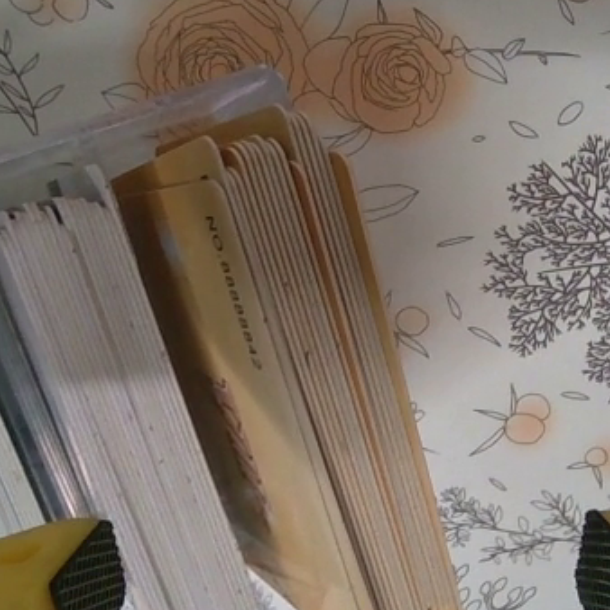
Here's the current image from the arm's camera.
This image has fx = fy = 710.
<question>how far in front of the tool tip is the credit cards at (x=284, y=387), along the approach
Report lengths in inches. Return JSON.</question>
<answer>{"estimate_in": 0.7}</answer>
